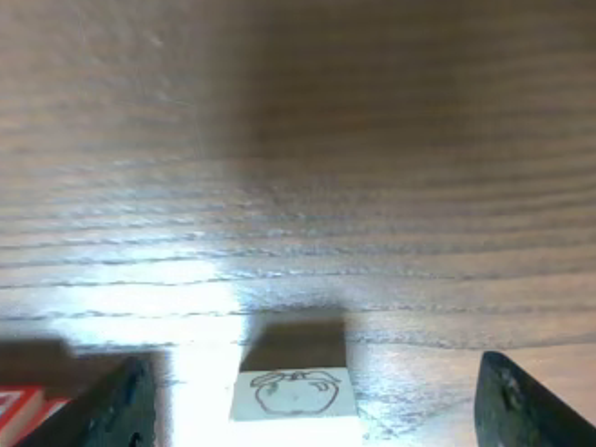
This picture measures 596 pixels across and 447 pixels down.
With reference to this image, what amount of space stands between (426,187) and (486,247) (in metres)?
0.023

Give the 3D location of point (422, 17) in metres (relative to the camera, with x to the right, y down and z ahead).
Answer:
(0.032, -0.053, 0.148)

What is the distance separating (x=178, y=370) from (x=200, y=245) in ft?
0.114

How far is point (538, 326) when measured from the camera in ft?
0.529

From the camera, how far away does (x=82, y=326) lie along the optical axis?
0.159 metres

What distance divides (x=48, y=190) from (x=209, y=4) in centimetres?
6.4

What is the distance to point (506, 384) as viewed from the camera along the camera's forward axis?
8.3cm

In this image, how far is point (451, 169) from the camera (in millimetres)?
154

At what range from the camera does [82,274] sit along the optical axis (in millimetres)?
157

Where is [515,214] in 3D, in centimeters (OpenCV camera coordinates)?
(5.8, -0.3, 15.6)

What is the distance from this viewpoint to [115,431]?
0.079 metres

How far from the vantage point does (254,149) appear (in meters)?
0.153

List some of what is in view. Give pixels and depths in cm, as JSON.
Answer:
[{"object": "apple cube", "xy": [296, 393], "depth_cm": 14.8}]

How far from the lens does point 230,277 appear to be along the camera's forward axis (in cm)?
15.8
